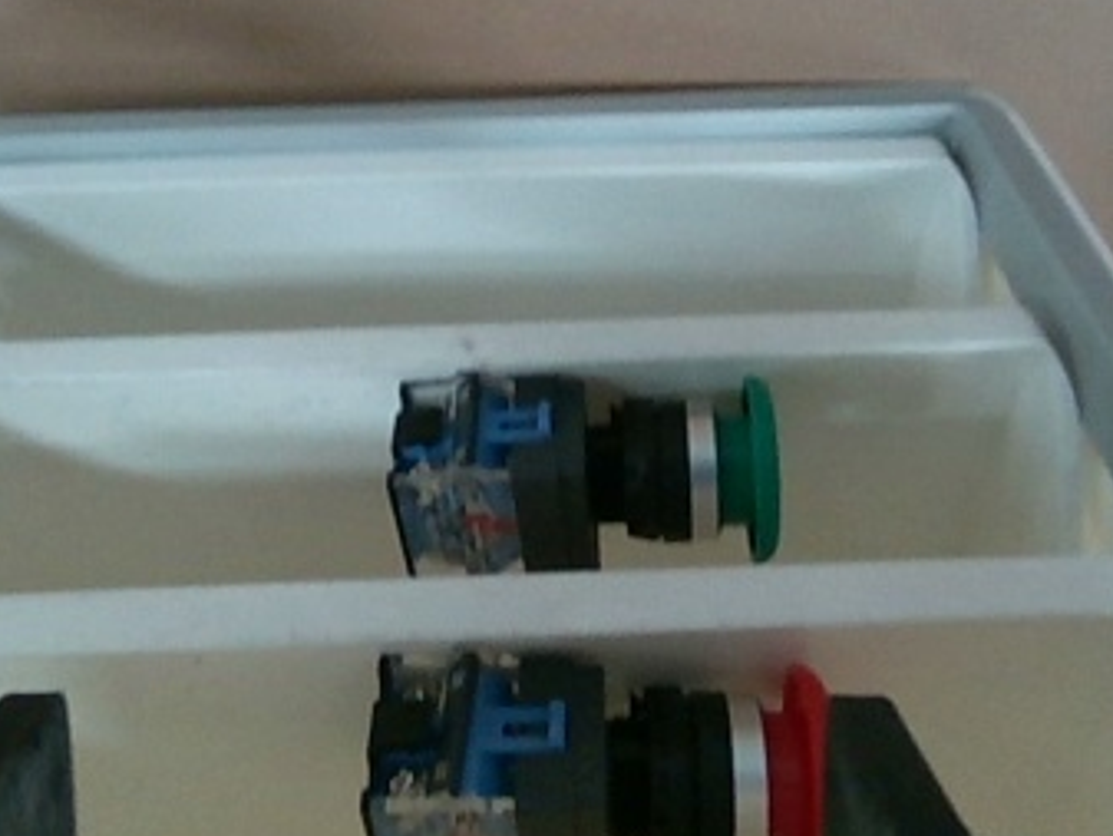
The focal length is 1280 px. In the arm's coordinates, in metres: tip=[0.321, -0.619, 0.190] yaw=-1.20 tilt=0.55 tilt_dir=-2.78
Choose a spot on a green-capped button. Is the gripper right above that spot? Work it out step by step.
Green-capped button: pixel (586, 474)
Spot straight below the gripper: (448, 769)
Gap right in the image ≈ 0.021 m
Gap up in the image ≈ -0.034 m, ignoring height (the point only appears above the landing spot because of the viewpoint)
Image right, in the arm's axes = (cos(yaw), sin(yaw)) = (cos(-1.20), sin(-1.20)) = (0.362, -0.932)
Image up, in the arm's axes = (-sin(yaw), cos(yaw)) = (0.932, 0.362)
Move = gap right × image right + gap up × image up = 0.021 × (0.362, -0.932) + (-0.034) × (0.932, 0.362) = (-0.024, -0.032) m
Goal = tip + move = (0.321, -0.619) + (-0.024, -0.032) = (0.297, -0.651) m
Distance to move = √((-0.024)² + (-0.032)²) = 0.040 m
Lined up (within 0.02 m)? 0.040 ≥ 0.02, so no
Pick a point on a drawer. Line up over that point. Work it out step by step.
Drawer: pixel (450, 130)
Spot straight below the gripper: (448, 769)
Gap right in the image ≈ -0.009 m
Gap up in the image ≈ -0.013 m, ignoring height (the point only appears above the landing spot because of the viewpoint)
Image right, in the arm's axes = (cos(yaw), sin(yaw)) = (cos(-1.20), sin(-1.20)) = (0.362, -0.932)
Image up, in the arm's axes = (-sin(yaw), cos(yaw)) = (0.932, 0.362)
Move = gap right × image right + gap up × image up = -0.009 × (0.362, -0.932) + (-0.013) × (0.932, 0.362) = (-0.015, 0.004) m
Goal = tip + move = (0.321, -0.619) + (-0.015, 0.004) = (0.306, -0.615) m
Distance to move = √((-0.015)² + 0.004²) = 0.016 m
Lined up to begin with (within 0.02 m)? 0.016 < 0.02, so yes
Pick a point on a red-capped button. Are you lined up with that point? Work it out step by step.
Red-capped button: pixel (599, 771)
Spot straight below the gripper: (448, 769)
Gap right in the image ≈ 0.022 m
Gap up in the image ≈ -0.041 m
Image right, in the arm's axes = (cos(yaw), sin(yaw)) = (cos(-1.20), sin(-1.20)) = (0.362, -0.932)
Image up, in the arm's axes = (-sin(yaw), cos(yaw)) = (0.932, 0.362)
Move = gap right × image right + gap up × image up = 0.022 × (0.362, -0.932) + (-0.041) × (0.932, 0.362) = (-0.030, -0.035) m
Goal = tip + move = (0.321, -0.619) + (-0.030, -0.035) = (0.291, -0.654) m
Distance to move = √((-0.030)² + (-0.035)²) = 0.046 m
Lined up (within 0.02 m)? 0.046 ≥ 0.02, so no
